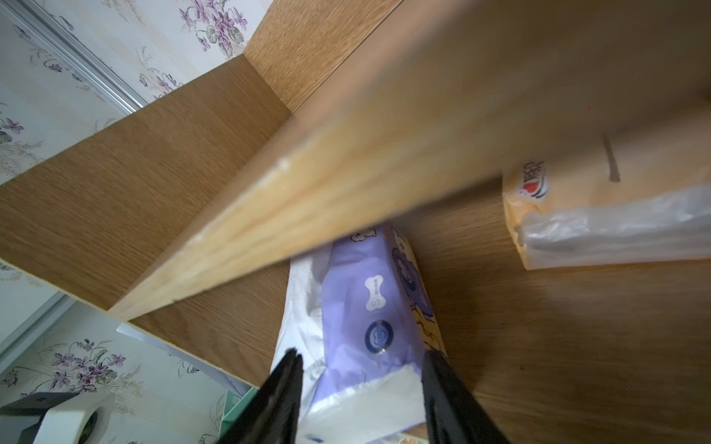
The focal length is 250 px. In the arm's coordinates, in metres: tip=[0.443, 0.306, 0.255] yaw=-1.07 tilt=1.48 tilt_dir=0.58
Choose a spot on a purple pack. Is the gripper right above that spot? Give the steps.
Purple pack: pixel (369, 319)
Spot straight below the gripper: (394, 389)
Offset right in the image ≈ -0.006 m
Offset up in the image ≈ 0.032 m
Image right, in the arm's axes = (cos(yaw), sin(yaw)) = (cos(-1.07), sin(-1.07)) = (0.480, -0.877)
Image up, in the arm's axes = (-sin(yaw), cos(yaw)) = (0.877, 0.480)
Move = offset right × image right + offset up × image up = -0.006 × (0.480, -0.877) + 0.032 × (0.877, 0.480) = (0.025, 0.021) m
Target = tip + move = (0.443, 0.306) + (0.025, 0.021) = (0.468, 0.327) m
Length of the move = √(0.025² + 0.021²) = 0.033 m
Lined up (within 0.02 m)? 0.033 ≥ 0.02, so no
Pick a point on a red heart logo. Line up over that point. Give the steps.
Red heart logo: pixel (532, 187)
Spot straight below the gripper: (394, 389)
Offset right in the image ≈ 0.093 m
Offset up in the image ≈ 0.069 m
Image right, in the arm's axes = (cos(yaw), sin(yaw)) = (cos(-1.07), sin(-1.07)) = (0.480, -0.877)
Image up, in the arm's axes = (-sin(yaw), cos(yaw)) = (0.877, 0.480)
Move = offset right × image right + offset up × image up = 0.093 × (0.480, -0.877) + 0.069 × (0.877, 0.480) = (0.105, -0.048) m
Target = tip + move = (0.443, 0.306) + (0.105, -0.048) = (0.548, 0.258) m
Length of the move = √(0.105² + (-0.048)²) = 0.115 m
Lined up to begin with (within 0.02 m)? 0.115 ≥ 0.02, so no
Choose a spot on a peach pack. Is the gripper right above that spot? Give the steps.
Peach pack: pixel (576, 215)
Spot straight below the gripper: (394, 389)
Offset right in the image ≈ 0.100 m
Offset up in the image ≈ 0.050 m
Image right, in the arm's axes = (cos(yaw), sin(yaw)) = (cos(-1.07), sin(-1.07)) = (0.480, -0.877)
Image up, in the arm's axes = (-sin(yaw), cos(yaw)) = (0.877, 0.480)
Move = offset right × image right + offset up × image up = 0.100 × (0.480, -0.877) + 0.050 × (0.877, 0.480) = (0.092, -0.064) m
Target = tip + move = (0.443, 0.306) + (0.092, -0.064) = (0.535, 0.242) m
Length of the move = √(0.092² + (-0.064)²) = 0.112 m
Lined up (within 0.02 m)? 0.112 ≥ 0.02, so no
